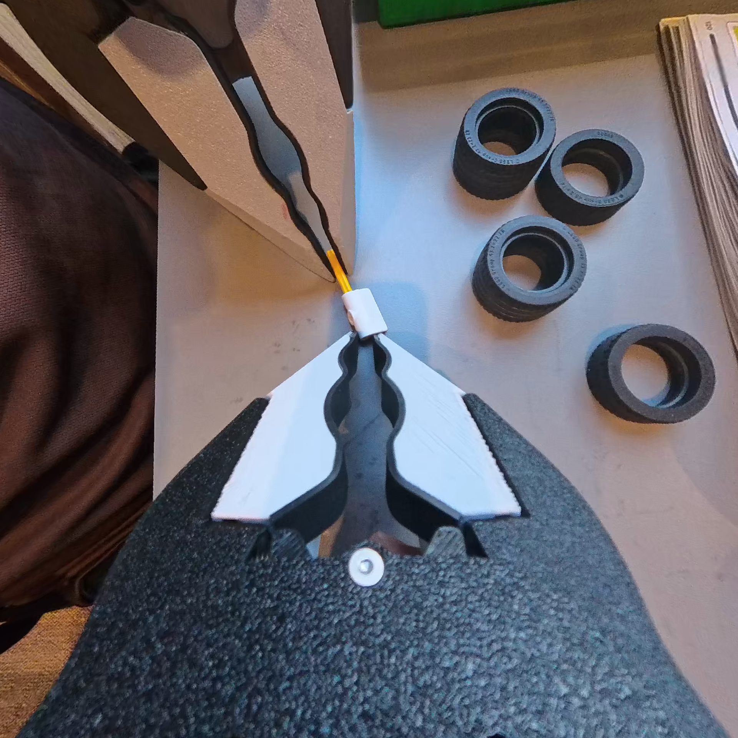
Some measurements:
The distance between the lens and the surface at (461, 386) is 14.8 centimetres.
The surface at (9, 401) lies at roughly 12.9 centimetres from the camera.
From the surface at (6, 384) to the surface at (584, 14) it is 34.5 centimetres.
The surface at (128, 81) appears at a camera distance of 9.3 centimetres.
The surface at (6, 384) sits 12.8 centimetres from the camera.
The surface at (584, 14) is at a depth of 17.6 centimetres.
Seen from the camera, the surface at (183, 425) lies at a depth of 15.4 centimetres.
